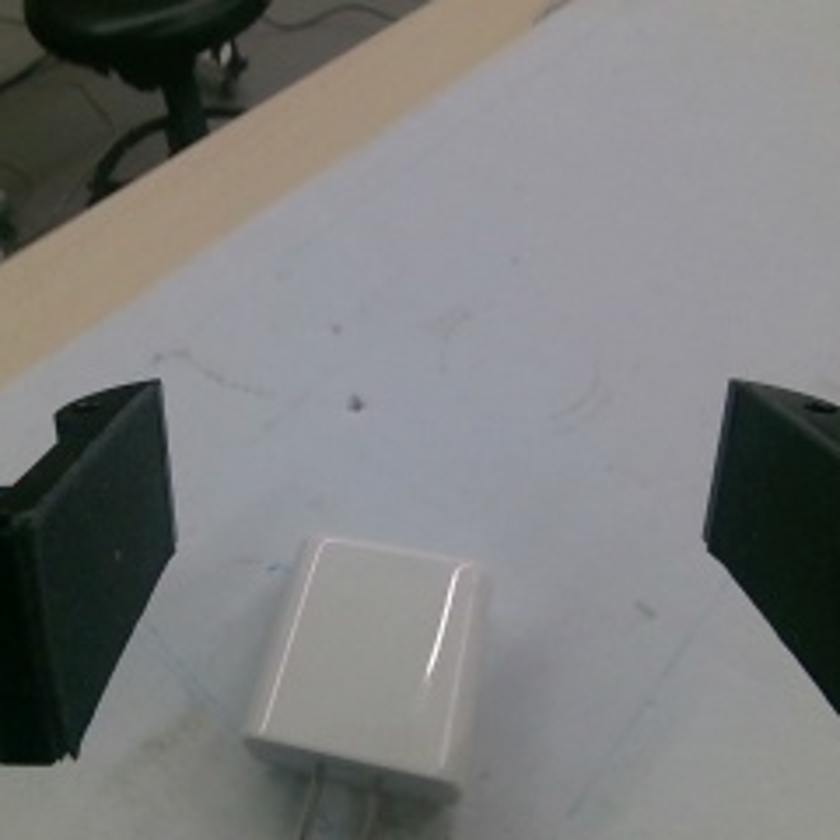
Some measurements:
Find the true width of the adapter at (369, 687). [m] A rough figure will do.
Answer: Somewhere near 0.04 meters.
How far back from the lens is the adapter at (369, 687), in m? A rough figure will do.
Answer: 0.16 meters from the camera.
